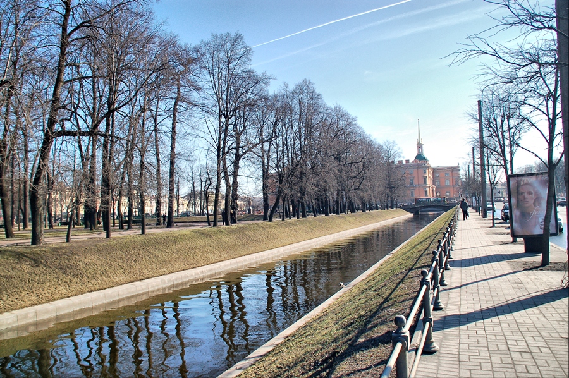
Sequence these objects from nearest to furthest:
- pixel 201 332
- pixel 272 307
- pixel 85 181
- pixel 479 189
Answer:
1. pixel 201 332
2. pixel 272 307
3. pixel 85 181
4. pixel 479 189

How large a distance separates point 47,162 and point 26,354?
352 inches

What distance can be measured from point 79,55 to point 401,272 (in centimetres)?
1589

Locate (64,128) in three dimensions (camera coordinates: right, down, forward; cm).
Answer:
(-951, -263, 1791)

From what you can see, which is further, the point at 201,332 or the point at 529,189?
the point at 529,189

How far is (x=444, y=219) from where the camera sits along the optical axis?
1630 inches

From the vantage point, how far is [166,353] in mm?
8758

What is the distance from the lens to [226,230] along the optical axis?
25703mm

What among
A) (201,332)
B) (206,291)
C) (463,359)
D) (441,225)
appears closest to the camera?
(463,359)

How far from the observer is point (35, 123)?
533 inches

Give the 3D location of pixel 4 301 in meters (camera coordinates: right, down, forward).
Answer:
(-7.60, 3.07, 11.27)

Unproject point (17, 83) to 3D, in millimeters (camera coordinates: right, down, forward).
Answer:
(-7849, -3112, 12188)

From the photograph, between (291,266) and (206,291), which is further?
(291,266)

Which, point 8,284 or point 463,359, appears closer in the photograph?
point 463,359

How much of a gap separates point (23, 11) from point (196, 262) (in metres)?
12.2

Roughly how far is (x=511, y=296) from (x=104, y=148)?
1813cm

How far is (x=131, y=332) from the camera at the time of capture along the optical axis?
10.3m

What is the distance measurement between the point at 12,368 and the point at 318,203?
4707cm

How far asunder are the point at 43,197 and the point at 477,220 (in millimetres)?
38763

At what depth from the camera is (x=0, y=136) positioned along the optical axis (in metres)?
14.2

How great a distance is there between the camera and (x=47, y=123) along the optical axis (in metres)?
15.7

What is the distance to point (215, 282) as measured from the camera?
17.4 metres

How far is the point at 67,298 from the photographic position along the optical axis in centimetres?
1277
